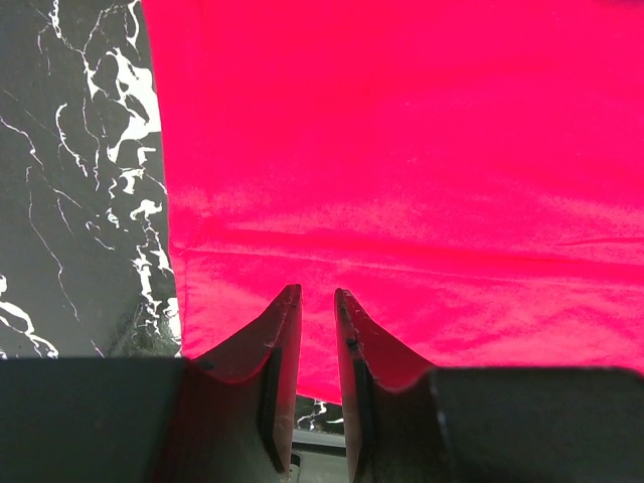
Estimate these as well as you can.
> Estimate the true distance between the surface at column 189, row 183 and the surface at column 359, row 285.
11.4 centimetres
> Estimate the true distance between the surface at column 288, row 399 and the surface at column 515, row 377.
8.9 centimetres
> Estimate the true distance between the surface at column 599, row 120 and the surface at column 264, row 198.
16.0 centimetres
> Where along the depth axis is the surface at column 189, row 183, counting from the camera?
21.0 centimetres
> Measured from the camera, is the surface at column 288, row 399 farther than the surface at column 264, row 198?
No
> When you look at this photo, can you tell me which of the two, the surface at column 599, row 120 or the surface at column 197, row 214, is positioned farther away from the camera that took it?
The surface at column 197, row 214
